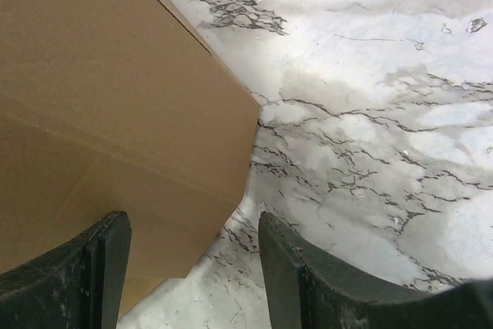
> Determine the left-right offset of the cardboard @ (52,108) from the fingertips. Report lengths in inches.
1.6 inches to the left
